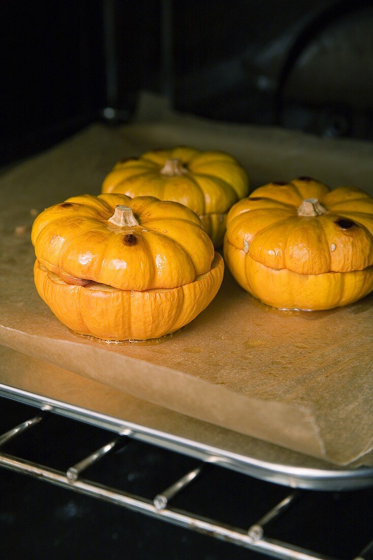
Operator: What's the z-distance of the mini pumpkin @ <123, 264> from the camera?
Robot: ~60.4 centimeters
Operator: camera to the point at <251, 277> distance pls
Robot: ~67.4 centimeters
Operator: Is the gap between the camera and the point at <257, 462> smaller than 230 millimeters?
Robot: no
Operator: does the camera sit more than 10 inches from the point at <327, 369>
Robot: yes
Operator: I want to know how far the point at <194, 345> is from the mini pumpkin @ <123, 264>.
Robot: ~6.7 centimeters
